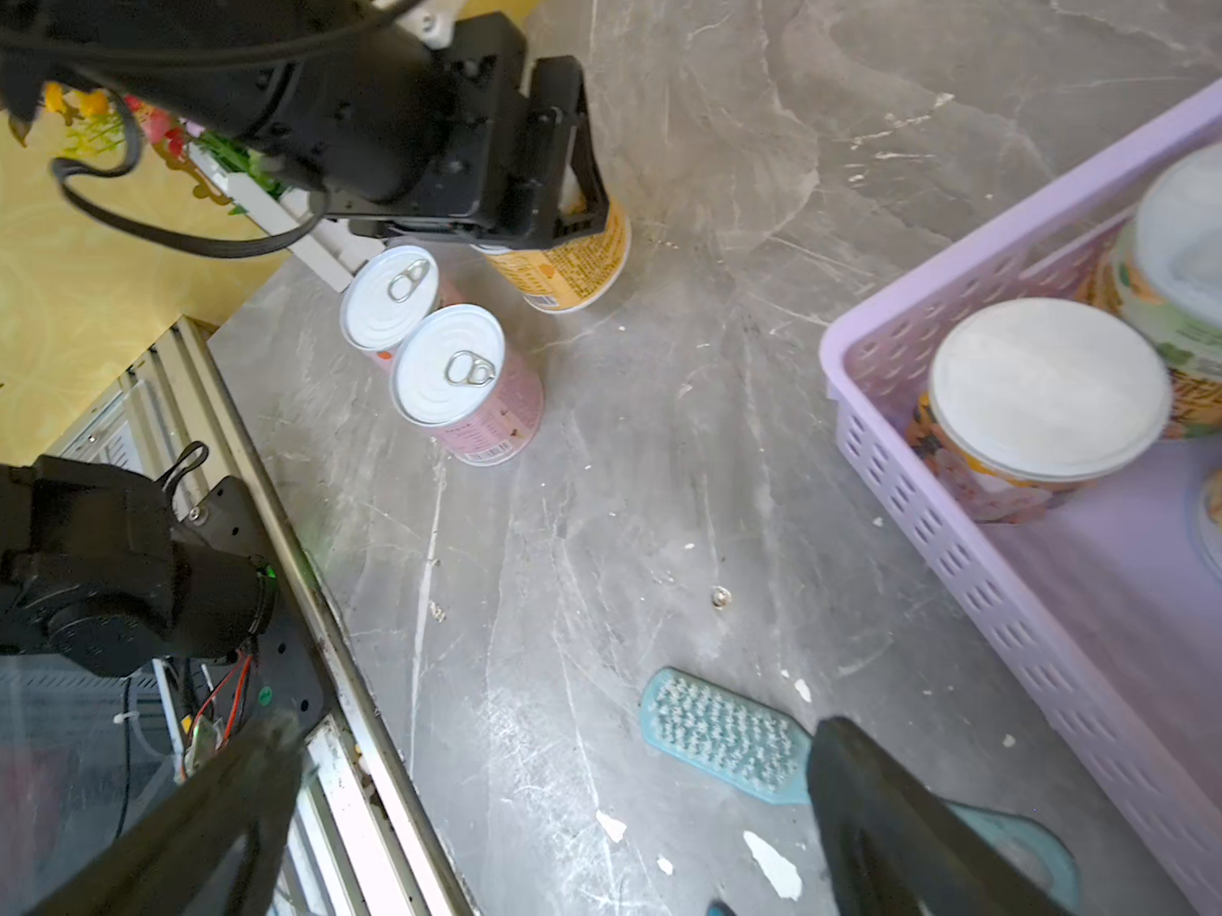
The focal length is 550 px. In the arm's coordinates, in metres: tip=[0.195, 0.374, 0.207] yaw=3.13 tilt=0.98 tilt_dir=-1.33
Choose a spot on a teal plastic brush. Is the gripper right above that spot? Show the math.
Teal plastic brush: at (718, 734)
Where the gripper would land: (686, 737)
Offset right in the image ≈ 0.014 m
Offset up in the image ≈ 0.001 m
Image right, in the arm's axes = (cos(yaw), sin(yaw)) = (cos(3.13), sin(3.13)) = (-1.000, 0.012)
Image up, in the arm's axes = (-sin(yaw), cos(yaw)) = (-0.012, -1.000)
Move = offset right × image right + offset up × image up = 0.014 × (-1.000, 0.012) + 0.001 × (-0.012, -1.000) = (-0.014, -0.001) m
Goal = tip + move = (0.195, 0.374) + (-0.014, -0.001) = (0.181, 0.373) m
Distance to move = √((-0.014)² + (-0.001)²) = 0.014 m
Lined up (within 0.02 m)? 0.014 < 0.02, so yes
